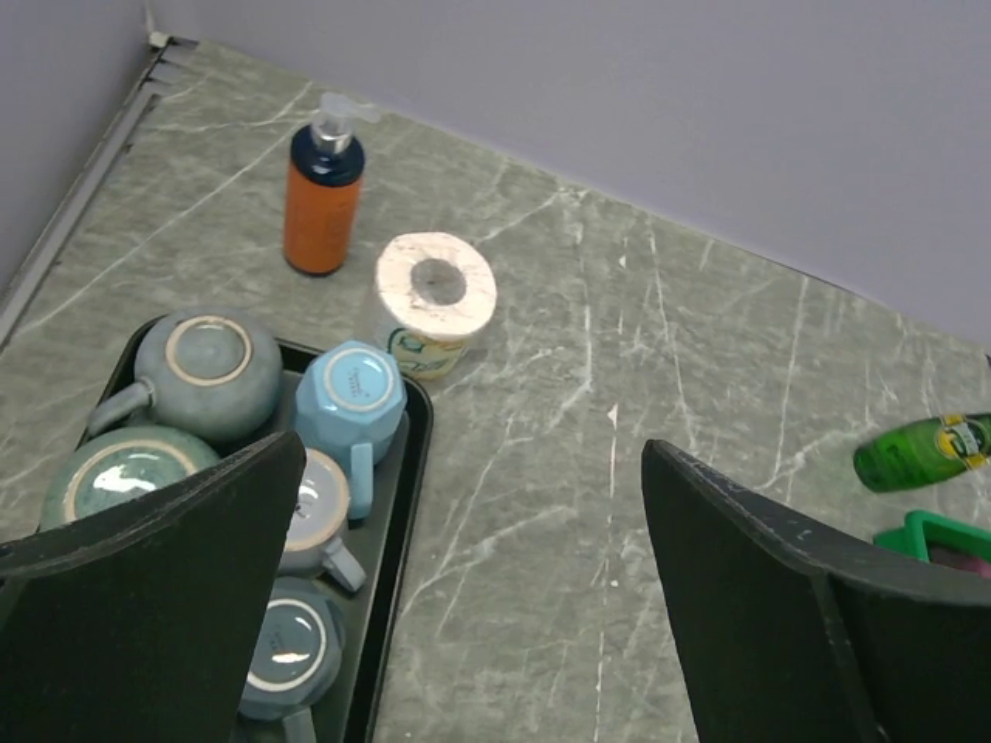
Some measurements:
Find x, y, z, in inches, such that the light blue mug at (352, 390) is at the fingertip point plus (x, y, z) along the camera axes x right, y down, z forward.

(-3.5, -0.3, 10.1)

